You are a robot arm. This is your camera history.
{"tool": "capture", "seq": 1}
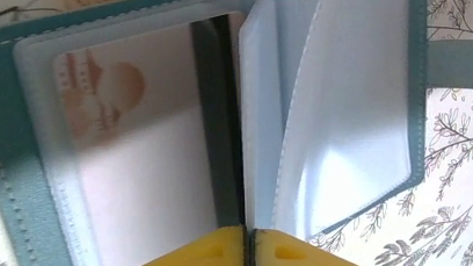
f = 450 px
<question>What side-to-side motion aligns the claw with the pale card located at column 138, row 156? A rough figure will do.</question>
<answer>The lateral shift required before the jaws line up with the pale card located at column 138, row 156 is 3 centimetres left.</answer>
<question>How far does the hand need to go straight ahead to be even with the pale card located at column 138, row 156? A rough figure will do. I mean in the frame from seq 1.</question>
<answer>The remaining forward travel before the fingers are even with the pale card located at column 138, row 156 is 3 centimetres.</answer>
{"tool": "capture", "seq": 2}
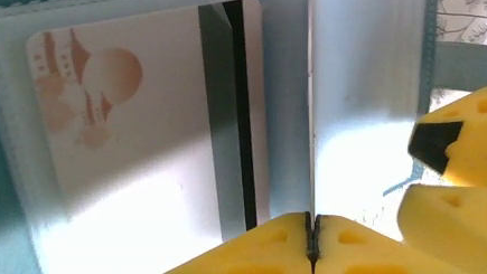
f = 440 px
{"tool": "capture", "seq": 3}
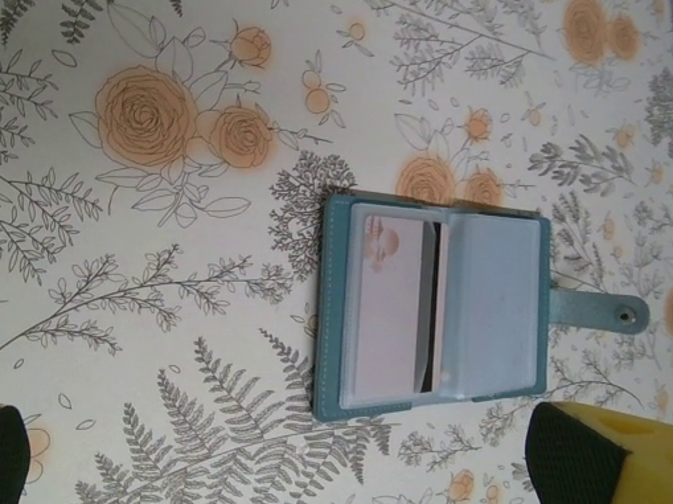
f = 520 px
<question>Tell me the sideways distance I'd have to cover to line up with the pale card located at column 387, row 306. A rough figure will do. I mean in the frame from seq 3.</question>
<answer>Measured left/right from the fingertips, the pale card located at column 387, row 306 sits 6 centimetres right.</answer>
